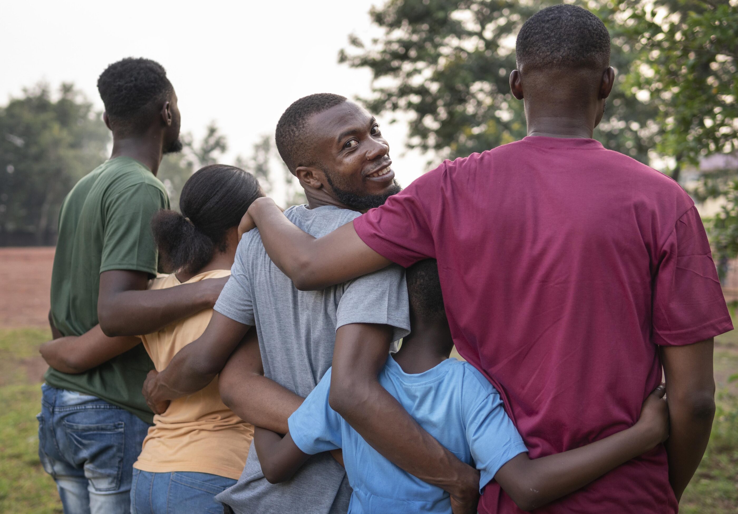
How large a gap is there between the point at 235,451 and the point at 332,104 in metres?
1.31

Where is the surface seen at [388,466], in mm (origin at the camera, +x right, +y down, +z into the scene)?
(52, 572, 1617)

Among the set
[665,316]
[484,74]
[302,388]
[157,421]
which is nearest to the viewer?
[665,316]

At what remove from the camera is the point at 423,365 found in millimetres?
1692

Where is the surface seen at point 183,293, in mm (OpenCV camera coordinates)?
(-716, 142, 2279)

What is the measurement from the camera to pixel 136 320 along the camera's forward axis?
2326 millimetres

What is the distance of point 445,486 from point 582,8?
4.42ft

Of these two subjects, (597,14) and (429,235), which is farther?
(597,14)

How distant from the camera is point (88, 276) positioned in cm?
270

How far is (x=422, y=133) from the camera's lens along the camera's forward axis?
1777 cm

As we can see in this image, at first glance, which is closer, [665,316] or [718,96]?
[665,316]

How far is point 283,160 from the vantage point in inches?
85.8

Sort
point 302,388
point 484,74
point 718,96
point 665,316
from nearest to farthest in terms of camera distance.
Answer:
point 665,316 → point 302,388 → point 718,96 → point 484,74

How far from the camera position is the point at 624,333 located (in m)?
1.43

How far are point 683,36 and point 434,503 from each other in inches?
141

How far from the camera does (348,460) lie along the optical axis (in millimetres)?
1673

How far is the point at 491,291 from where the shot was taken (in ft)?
5.04

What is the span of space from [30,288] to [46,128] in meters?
32.3

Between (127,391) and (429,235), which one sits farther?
(127,391)

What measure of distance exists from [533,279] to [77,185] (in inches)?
90.9

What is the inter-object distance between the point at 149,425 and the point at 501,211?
197 centimetres

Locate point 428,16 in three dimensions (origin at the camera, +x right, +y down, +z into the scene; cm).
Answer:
(165, -663, 1628)

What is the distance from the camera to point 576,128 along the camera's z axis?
161cm
